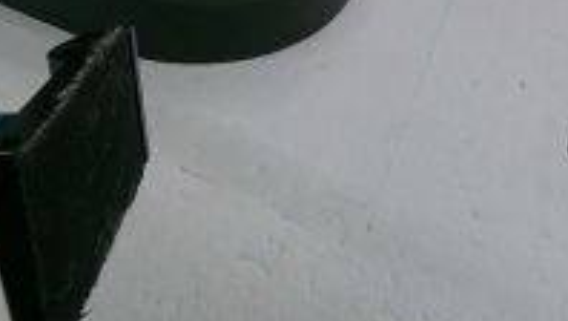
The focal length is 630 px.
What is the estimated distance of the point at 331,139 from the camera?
23.0 cm

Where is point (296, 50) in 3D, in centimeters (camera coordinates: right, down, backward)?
(0.6, -4.6, -25.8)

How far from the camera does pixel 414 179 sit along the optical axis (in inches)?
8.76

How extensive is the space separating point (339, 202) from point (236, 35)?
77 millimetres

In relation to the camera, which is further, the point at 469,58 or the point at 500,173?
the point at 469,58

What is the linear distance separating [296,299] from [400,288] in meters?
0.033

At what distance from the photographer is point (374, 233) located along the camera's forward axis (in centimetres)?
20.8

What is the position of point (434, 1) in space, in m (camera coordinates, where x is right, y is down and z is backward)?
(0.071, -0.075, -0.285)

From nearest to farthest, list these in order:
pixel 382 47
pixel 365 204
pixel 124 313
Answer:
pixel 124 313
pixel 365 204
pixel 382 47

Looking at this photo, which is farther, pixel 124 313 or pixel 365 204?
pixel 365 204

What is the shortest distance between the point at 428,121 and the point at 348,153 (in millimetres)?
37

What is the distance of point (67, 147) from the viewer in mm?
84

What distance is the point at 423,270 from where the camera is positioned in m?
0.201

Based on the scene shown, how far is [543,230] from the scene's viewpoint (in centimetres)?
21.3

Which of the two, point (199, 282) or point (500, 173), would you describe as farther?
point (500, 173)

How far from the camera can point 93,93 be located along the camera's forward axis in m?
0.093

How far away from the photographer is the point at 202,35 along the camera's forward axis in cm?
23.6

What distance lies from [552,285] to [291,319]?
8.5 cm

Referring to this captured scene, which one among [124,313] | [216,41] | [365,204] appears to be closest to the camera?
[124,313]

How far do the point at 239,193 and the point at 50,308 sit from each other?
13.4 centimetres

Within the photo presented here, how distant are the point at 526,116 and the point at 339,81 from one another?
0.249ft

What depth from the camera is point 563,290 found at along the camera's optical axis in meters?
0.200

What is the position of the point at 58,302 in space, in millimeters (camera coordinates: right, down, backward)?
(-29, 18, -83)
